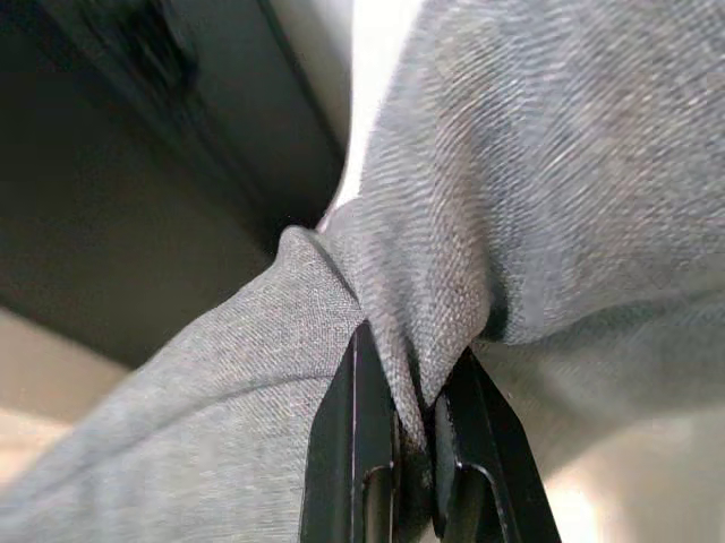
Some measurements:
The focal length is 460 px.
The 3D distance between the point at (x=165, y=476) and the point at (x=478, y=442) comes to 0.090 m.
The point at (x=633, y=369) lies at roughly 0.103 m from the camera.
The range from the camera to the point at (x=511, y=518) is 0.062 m.
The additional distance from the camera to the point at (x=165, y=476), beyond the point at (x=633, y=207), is 0.060 m.
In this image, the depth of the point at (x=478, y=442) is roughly 0.070 m.
